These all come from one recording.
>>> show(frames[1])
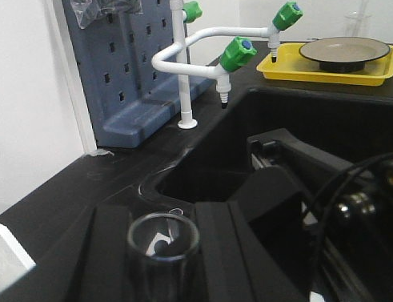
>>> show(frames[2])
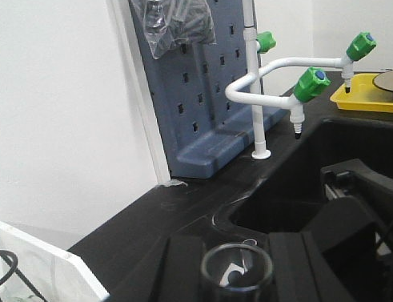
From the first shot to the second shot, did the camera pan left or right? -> Left
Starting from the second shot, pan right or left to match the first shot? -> Right
